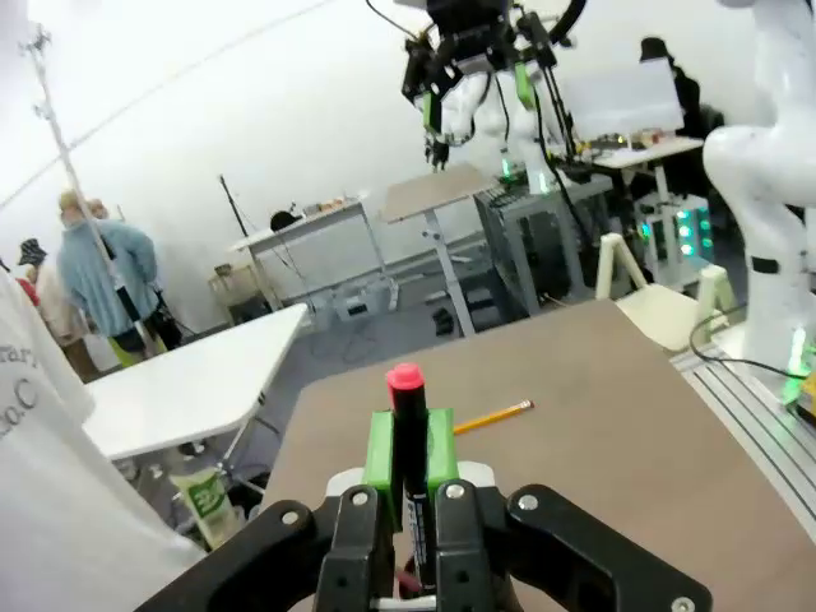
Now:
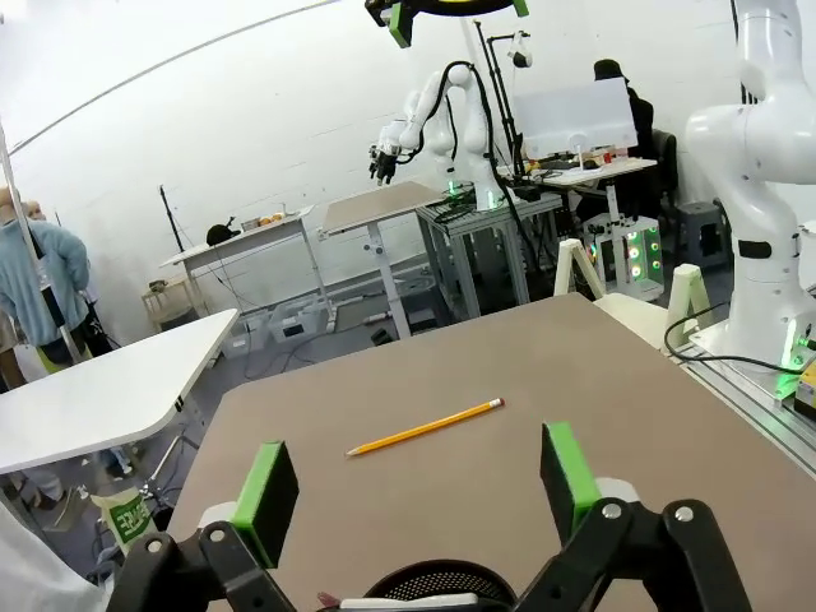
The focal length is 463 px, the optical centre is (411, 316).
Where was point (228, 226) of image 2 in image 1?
[291, 212]
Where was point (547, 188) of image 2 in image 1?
[598, 168]
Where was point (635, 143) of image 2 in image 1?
[681, 125]
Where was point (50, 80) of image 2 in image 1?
[100, 80]
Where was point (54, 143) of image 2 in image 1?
[110, 139]
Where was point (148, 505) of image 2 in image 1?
[223, 482]
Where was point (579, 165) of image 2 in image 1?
[628, 146]
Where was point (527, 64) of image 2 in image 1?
[572, 45]
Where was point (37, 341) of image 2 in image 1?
[109, 332]
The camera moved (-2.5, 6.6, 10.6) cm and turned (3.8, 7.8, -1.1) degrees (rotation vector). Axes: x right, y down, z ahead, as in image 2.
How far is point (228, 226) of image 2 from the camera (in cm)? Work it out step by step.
Same point in image 1: (291, 212)
Lens distortion: too large to triangulate
Depth by eye ≈ 318.1 cm
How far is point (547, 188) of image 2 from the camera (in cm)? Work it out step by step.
Same point in image 1: (598, 168)
Lens distortion: too large to triangulate
Depth by eye ≈ 230.2 cm
